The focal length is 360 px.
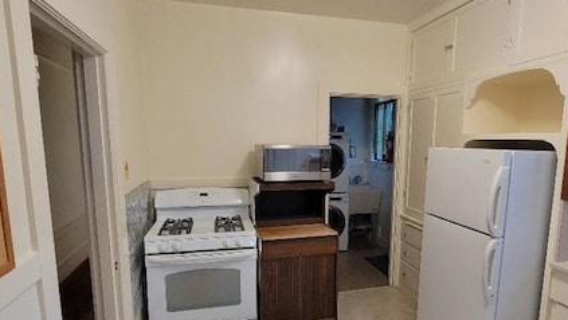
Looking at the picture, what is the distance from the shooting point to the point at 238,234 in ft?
8.29

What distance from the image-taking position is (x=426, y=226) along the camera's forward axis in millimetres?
2444

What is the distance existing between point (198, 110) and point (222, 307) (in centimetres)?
164

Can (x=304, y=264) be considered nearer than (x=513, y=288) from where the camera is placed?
No

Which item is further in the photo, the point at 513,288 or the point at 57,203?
the point at 57,203

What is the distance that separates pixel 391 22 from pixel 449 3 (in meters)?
0.65

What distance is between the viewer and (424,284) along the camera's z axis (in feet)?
8.03

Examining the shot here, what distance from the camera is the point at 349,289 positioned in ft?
11.6

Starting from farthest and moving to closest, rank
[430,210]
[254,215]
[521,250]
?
[254,215] → [430,210] → [521,250]

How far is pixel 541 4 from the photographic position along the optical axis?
2.00m

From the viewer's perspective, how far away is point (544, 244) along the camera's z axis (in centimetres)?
193

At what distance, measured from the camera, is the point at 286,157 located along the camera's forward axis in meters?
2.85

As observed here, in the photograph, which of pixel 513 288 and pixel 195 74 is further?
pixel 195 74

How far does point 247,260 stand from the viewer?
254 centimetres

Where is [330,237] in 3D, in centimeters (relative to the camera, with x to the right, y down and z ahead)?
(37, 61, 271)

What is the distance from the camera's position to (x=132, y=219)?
7.86ft

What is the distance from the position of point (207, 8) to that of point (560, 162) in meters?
2.81

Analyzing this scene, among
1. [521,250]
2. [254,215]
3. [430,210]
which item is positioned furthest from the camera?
[254,215]

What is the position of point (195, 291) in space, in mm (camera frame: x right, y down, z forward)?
(-616, 927, 2492)

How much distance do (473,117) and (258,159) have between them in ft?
5.71

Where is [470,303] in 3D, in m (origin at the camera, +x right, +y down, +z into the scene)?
(1.13, 0.87, 2.00)

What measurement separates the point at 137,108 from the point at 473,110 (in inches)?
98.3

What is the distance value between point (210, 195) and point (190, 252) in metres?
0.70
